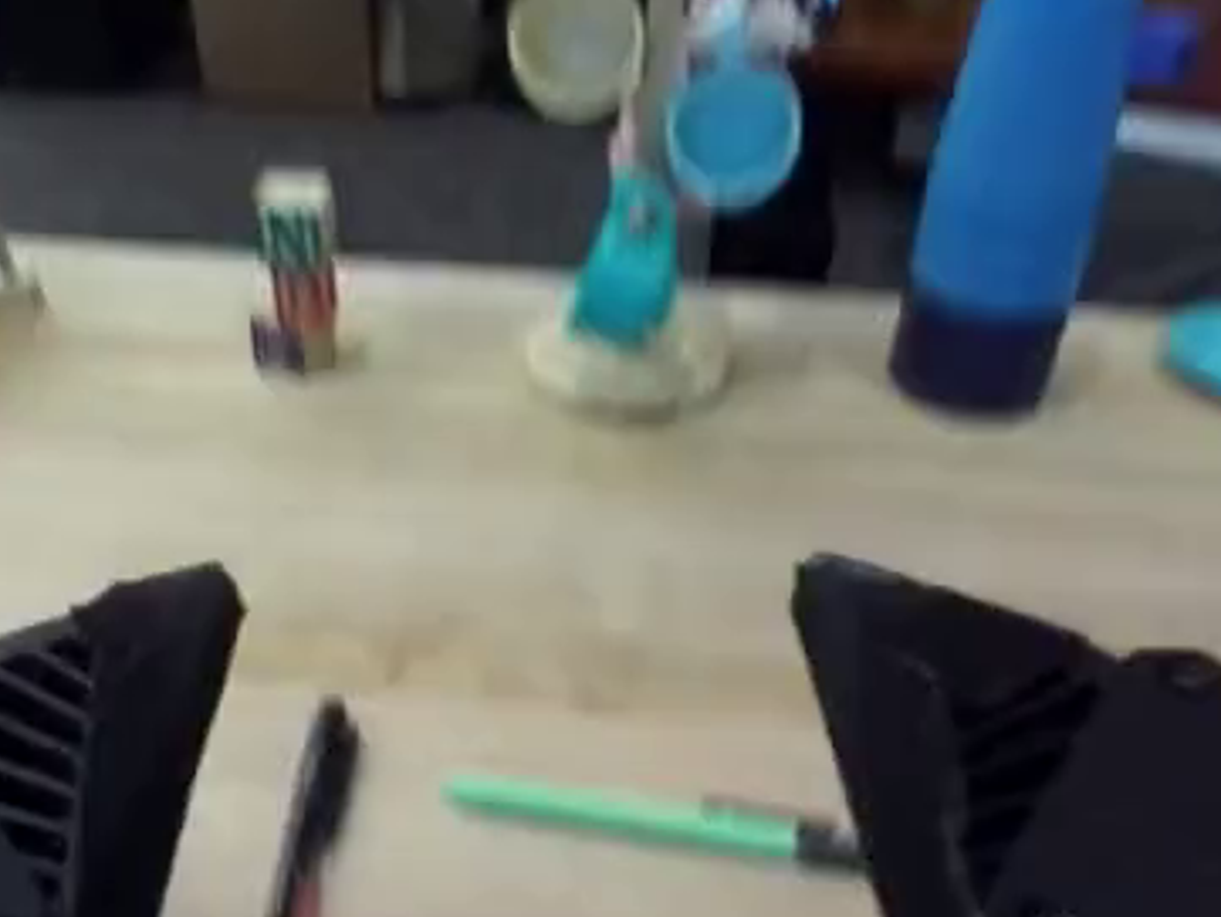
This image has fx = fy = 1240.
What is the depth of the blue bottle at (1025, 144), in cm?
50.2
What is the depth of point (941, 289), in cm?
55.5
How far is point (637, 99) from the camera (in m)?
0.52
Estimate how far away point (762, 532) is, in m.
0.51
